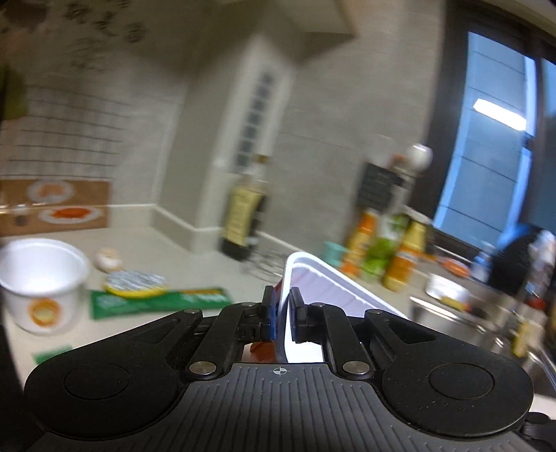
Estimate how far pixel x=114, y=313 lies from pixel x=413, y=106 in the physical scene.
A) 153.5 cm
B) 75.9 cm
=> B
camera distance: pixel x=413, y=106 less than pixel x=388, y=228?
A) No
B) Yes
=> B
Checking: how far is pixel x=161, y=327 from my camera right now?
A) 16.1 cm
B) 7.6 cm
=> B
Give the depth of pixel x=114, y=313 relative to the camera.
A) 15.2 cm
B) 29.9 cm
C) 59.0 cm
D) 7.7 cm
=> B
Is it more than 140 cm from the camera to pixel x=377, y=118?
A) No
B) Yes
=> A
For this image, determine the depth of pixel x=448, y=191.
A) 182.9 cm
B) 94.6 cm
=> B
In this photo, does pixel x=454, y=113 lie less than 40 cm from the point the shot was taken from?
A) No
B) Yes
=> A
